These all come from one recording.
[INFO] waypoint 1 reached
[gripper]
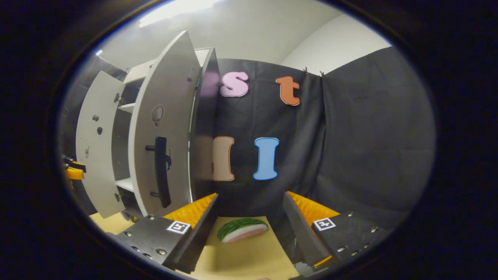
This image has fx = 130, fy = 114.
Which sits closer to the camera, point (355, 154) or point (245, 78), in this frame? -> Point (355, 154).
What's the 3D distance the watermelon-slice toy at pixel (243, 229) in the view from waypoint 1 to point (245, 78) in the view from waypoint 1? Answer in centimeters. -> Approx. 103.7 cm.
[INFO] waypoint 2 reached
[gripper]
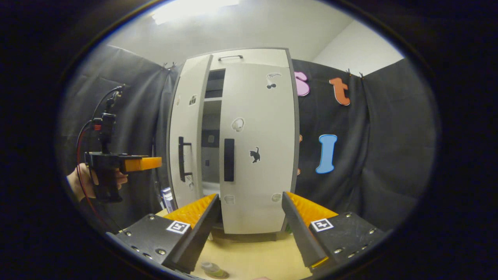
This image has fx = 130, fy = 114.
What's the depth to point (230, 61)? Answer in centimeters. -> Approx. 47.5 cm.
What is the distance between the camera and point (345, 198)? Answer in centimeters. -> Approx. 71.0 cm.
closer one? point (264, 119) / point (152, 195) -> Point (264, 119).
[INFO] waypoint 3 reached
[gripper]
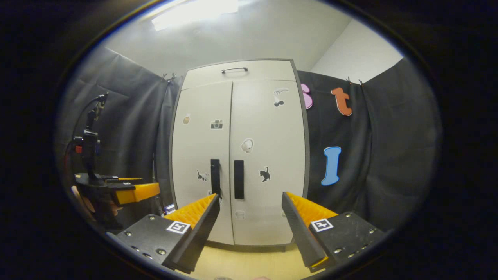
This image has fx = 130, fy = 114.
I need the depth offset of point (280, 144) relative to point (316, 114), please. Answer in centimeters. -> Approx. -37.0 cm.
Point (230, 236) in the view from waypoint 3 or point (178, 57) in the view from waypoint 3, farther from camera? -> Point (178, 57) in the view from waypoint 3.
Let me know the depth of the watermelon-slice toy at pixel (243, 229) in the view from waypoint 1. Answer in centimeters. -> Approx. 45.9 cm.
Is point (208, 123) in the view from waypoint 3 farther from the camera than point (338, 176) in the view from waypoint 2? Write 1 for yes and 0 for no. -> 0
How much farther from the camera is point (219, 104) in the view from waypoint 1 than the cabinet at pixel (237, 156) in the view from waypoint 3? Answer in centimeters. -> 34.4 cm.
